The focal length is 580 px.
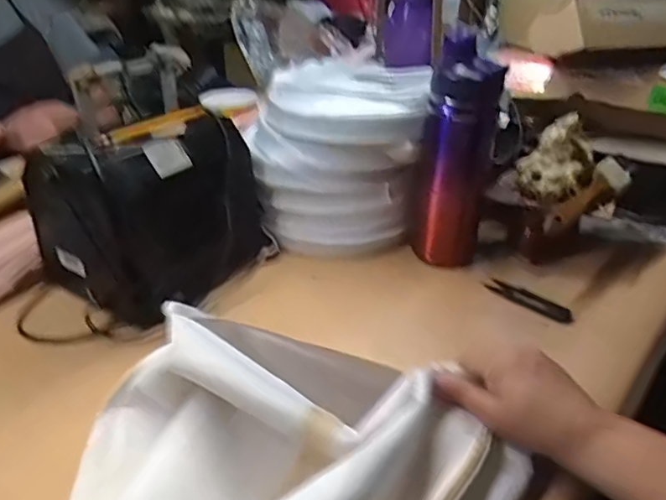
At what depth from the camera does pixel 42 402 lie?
0.458 m

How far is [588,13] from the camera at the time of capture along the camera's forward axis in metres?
0.645

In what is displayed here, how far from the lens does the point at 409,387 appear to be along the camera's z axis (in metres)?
0.390

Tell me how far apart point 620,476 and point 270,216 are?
42.0 cm

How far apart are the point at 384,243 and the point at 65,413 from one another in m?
0.357

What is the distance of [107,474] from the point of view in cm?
38.1

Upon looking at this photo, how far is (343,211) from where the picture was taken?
2.100 feet

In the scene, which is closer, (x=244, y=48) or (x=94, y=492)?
(x=94, y=492)

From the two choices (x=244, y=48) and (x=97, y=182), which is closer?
(x=97, y=182)

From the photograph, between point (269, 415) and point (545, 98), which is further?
point (545, 98)

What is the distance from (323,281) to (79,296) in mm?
249

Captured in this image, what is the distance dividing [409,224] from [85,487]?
0.439 metres

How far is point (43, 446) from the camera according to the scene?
424mm

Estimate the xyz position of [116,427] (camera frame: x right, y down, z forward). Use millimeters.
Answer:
(-153, 125, 406)

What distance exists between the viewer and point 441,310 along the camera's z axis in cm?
59.7

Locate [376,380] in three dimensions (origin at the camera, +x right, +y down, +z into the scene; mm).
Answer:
(33, 98, 435)

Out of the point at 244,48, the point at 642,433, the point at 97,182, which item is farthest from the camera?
the point at 244,48

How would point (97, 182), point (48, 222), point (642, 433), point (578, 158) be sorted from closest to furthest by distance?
point (642, 433), point (97, 182), point (48, 222), point (578, 158)

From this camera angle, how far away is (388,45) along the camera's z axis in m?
0.810

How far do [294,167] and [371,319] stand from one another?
0.179 meters

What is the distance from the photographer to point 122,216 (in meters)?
0.504

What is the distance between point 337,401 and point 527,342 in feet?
0.742

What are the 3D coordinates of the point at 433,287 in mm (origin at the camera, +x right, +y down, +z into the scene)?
(106, 40, 614)
